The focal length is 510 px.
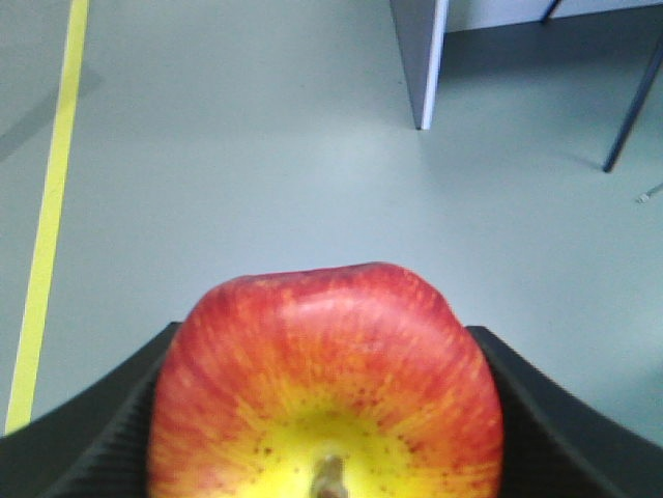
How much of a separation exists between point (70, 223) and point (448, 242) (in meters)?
0.953

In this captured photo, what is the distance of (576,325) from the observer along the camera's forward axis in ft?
3.643

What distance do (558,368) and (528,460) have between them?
3.646 feet

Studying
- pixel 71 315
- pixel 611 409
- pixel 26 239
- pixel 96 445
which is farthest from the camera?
pixel 26 239

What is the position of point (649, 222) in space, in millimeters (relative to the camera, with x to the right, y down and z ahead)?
(736, -20, 1194)

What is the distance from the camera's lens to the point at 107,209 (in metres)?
1.333

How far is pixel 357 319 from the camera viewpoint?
0.317 feet

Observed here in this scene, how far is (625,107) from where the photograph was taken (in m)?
1.323

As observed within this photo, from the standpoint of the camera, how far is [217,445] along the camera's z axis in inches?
3.61

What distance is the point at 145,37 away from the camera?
1569mm

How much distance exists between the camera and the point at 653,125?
51.06 inches

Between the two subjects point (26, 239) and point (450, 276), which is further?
point (26, 239)

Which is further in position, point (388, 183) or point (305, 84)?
point (305, 84)

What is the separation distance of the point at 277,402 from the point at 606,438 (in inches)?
2.16

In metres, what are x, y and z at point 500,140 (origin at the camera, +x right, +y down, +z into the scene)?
(0.434, -0.231, 1.310)

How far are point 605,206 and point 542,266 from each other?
0.221m

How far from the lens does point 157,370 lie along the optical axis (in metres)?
0.101

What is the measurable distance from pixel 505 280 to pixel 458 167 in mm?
309

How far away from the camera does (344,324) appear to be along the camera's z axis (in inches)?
3.79

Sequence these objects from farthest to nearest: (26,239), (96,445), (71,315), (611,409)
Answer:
(26,239), (71,315), (611,409), (96,445)

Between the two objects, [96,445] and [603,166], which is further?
[603,166]

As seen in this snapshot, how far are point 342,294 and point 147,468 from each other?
0.047 metres

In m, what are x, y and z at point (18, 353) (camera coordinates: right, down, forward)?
(-0.724, 0.284, 1.198)
